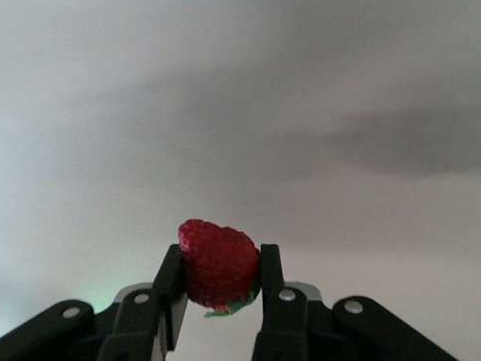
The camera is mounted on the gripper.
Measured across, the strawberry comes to 28 mm.
